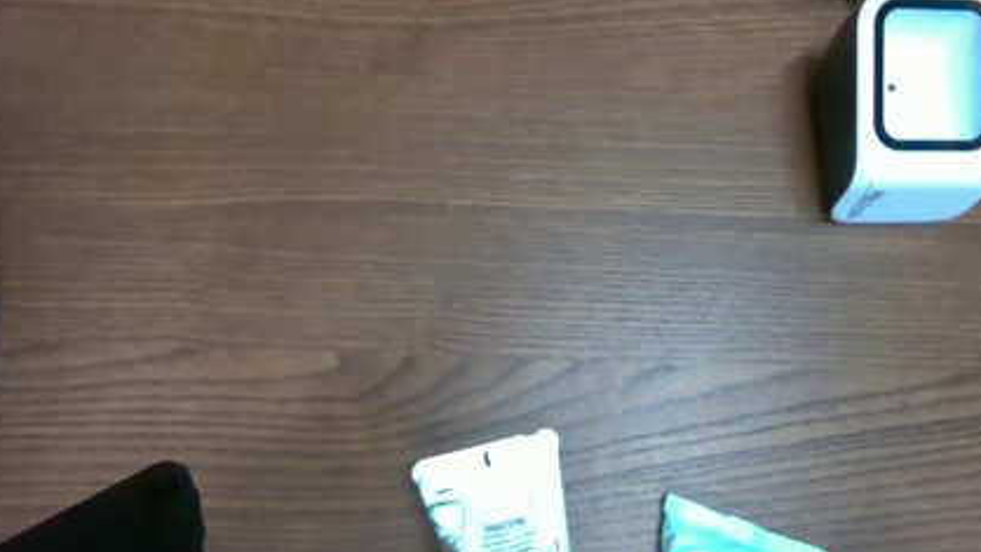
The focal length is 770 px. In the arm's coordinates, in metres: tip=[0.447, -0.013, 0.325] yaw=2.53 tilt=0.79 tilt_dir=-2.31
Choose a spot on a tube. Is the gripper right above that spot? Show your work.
Tube: pixel (486, 485)
Going straight down, the gripper lands at: (505, 497)
Error right in the image ≈ -0.009 m
Error up in the image ≈ 0.006 m
Image right, in the arm's axes = (cos(yaw), sin(yaw)) = (cos(2.53), sin(2.53)) = (-0.819, 0.574)
Image up, in the arm's axes = (-sin(yaw), cos(yaw)) = (-0.574, -0.819)
Move = error right · image right + error up · image up = -0.009 · (-0.819, 0.574) + 0.006 · (-0.574, -0.819) = (0.004, -0.010) m
Target = tip + move = (0.447, -0.013) + (0.004, -0.010) = (0.451, -0.023) m
Distance to move = √(0.004² + (-0.010)²) = 0.011 m
Lined up (within 0.02 m)? 0.011 < 0.02, so yes
